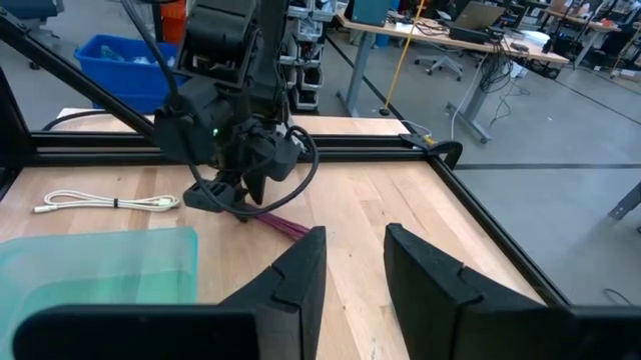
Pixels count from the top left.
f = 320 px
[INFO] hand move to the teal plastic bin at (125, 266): 24.8 centimeters left, 17.7 centimeters down and 23.1 centimeters forward
